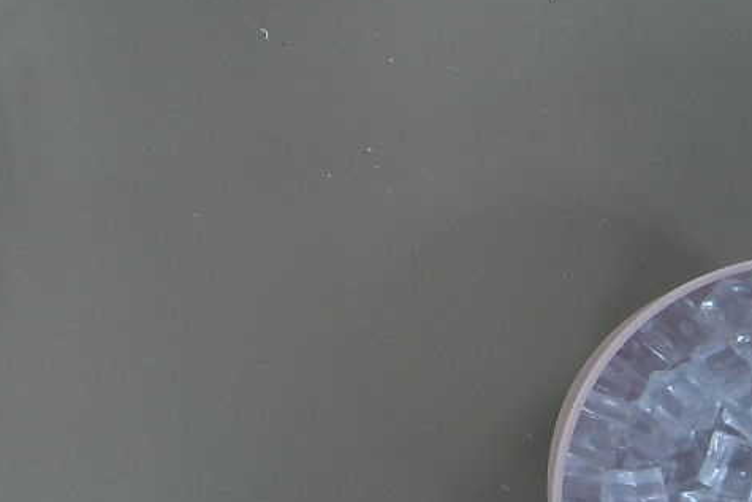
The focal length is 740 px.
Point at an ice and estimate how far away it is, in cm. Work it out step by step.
Location: (736, 467)
Opposite edges: (722, 492), (747, 441)
Size in the image = √((747 − 722)² + (492 − 441)²) = 57 px
Real size ≈ 2.4 cm
Distance from the camera = focal length × real size ÷ size in the image = 740 × 2.4 ÷ 57 = 31.2 cm
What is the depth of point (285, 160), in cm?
39.1
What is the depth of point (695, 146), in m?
0.382
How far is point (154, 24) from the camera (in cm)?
39.9
